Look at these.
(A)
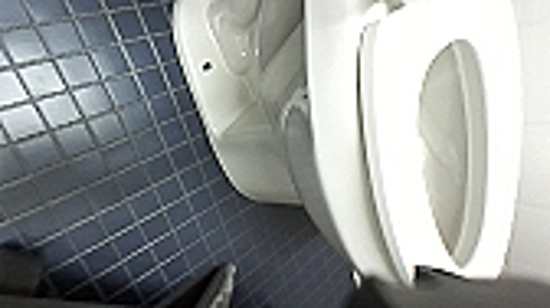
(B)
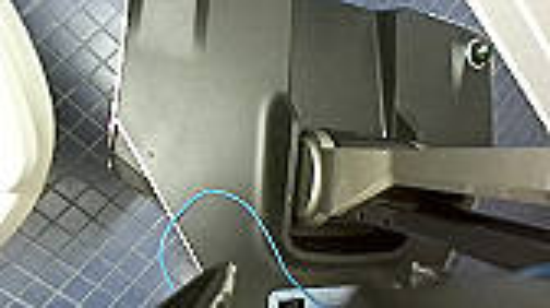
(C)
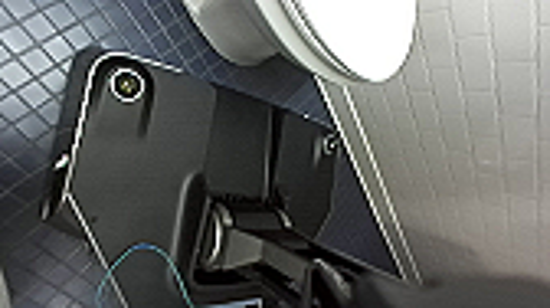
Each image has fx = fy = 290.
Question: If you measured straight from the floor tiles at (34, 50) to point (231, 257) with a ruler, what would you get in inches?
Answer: 21.9 in

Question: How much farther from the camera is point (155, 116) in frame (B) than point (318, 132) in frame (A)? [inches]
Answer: 3.4 in

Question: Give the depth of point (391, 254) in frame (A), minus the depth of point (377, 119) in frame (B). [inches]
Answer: -7.6 in

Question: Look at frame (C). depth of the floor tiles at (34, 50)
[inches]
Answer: 22.6 in

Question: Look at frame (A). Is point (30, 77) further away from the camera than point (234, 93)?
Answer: no

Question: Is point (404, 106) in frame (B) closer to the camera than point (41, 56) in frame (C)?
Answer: yes

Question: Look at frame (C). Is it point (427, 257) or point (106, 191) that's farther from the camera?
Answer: point (427, 257)

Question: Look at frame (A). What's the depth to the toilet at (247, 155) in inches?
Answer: 23.0 in

